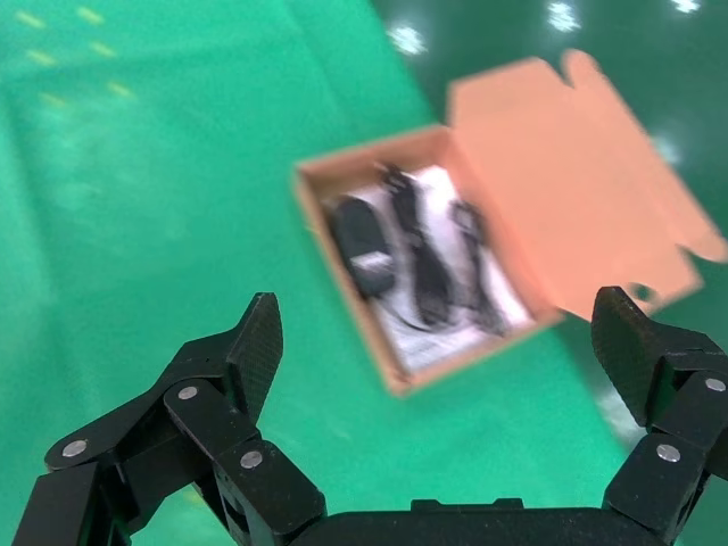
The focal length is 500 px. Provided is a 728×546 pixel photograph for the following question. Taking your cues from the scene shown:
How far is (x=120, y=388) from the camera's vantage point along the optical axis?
0.376m

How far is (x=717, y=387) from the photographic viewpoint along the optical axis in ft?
0.303

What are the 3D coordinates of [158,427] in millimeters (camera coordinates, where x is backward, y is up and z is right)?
(-101, -31, -40)

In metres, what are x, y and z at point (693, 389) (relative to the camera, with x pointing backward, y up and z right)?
(-0.092, -0.023, 0.065)

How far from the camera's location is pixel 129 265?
404 mm

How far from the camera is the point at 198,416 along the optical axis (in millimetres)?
95

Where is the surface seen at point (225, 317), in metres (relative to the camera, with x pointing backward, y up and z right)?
(-0.403, -0.036, -0.109)

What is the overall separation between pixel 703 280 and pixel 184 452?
1.800 ft

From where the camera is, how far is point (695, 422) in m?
0.084

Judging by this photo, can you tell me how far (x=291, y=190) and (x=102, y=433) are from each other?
1.208 ft

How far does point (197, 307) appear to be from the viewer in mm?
403

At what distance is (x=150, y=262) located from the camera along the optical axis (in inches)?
16.05

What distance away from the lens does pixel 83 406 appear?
14.51 inches

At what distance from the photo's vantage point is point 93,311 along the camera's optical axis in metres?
0.390

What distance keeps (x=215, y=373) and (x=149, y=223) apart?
34.4 cm
